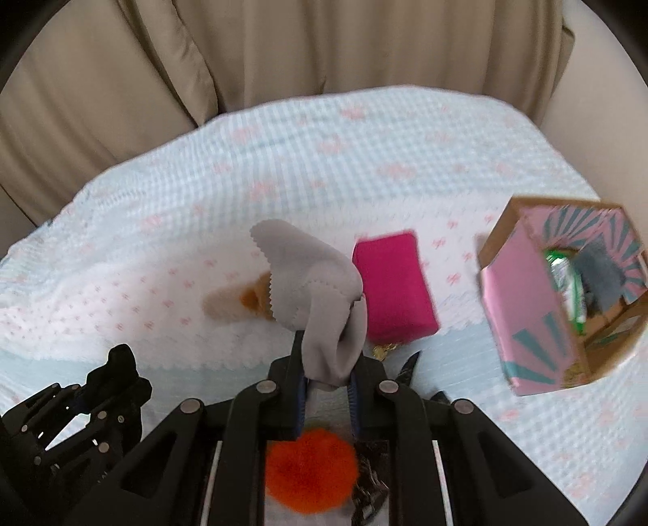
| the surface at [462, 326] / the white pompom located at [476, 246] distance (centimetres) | White pompom not visible. |
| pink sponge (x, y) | [393, 283] |
